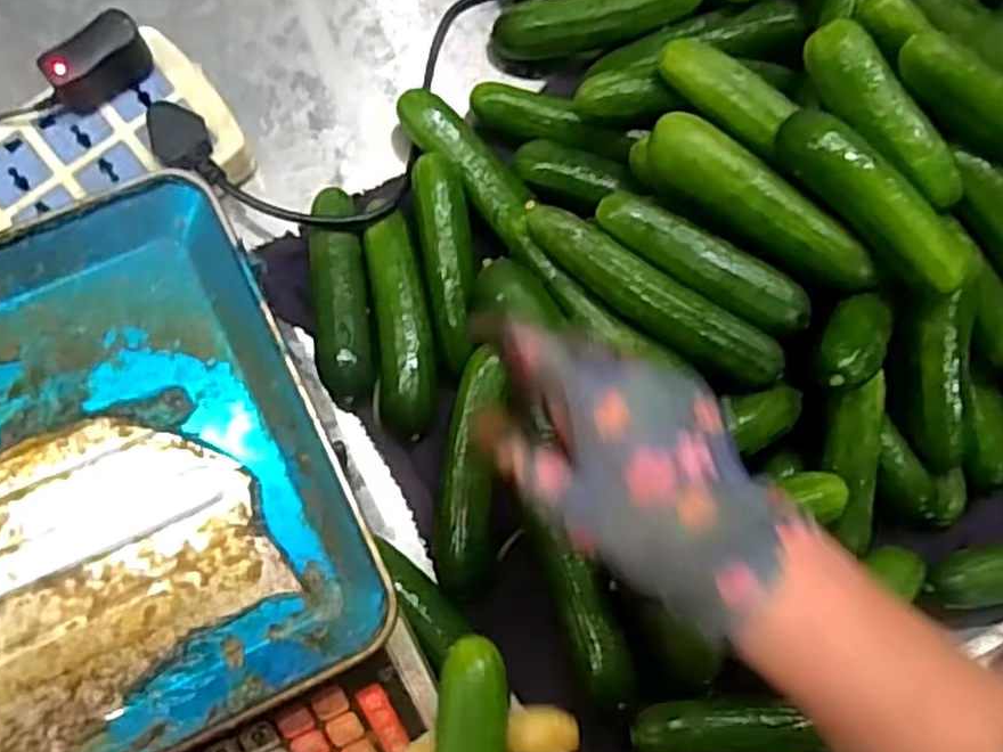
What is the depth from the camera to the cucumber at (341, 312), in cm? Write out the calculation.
Opposite edges: (332, 187), (349, 410)
True span parallel to the image plane ≈ 12.8 cm
Span in the image = √((349 − 332)² + (410 − 187)²) = 224 px
Focal length ≈ 800 px
Depth = focal length × true span ÷ span in the image = 800 × 12.8 ÷ 224 = 45.7 cm
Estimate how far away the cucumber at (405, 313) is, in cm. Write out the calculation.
Opposite edges: (393, 212), (413, 440)
True span parallel to the image plane ≈ 13.2 cm
Span in the image = √((413 − 393)² + (440 − 212)²) = 229 px
Depth = focal length × true span ÷ span in the image = 800 × 13.2 ÷ 229 = 46.1 cm
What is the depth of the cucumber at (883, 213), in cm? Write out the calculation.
Opposite edges: (786, 118), (962, 288)
True span parallel to the image plane ≈ 12.1 cm
Span in the image = √((962 − 786)² + (288 − 118)²) = 245 px
Depth = focal length × true span ÷ span in the image = 800 × 12.1 ÷ 245 = 39.5 cm
